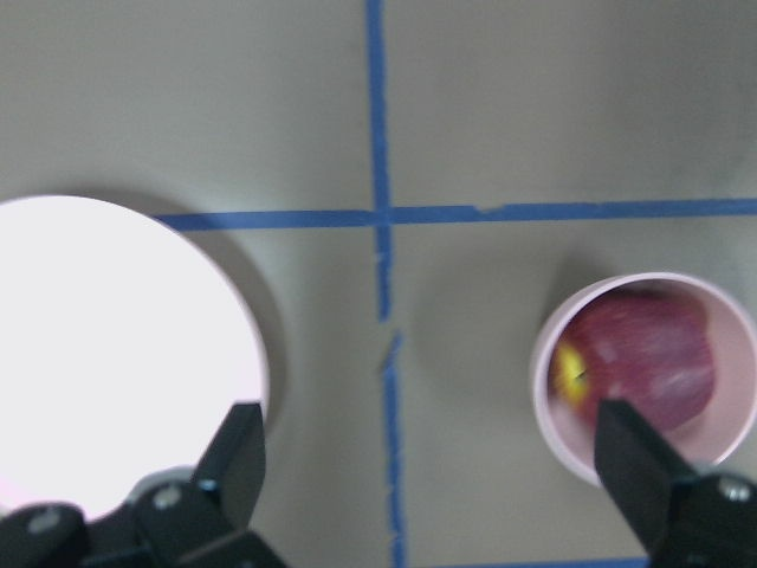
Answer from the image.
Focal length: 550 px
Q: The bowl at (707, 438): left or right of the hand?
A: Confirmed: right.
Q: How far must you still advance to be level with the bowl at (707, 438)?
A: The bowl at (707, 438) is 13.5 centimetres ahead.
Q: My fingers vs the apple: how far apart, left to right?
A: For the apple: 11.5 centimetres to the right.
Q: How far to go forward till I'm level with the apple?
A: Close to 13.1 centimetres.
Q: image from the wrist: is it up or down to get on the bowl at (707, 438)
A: Down, as the camera sees it.
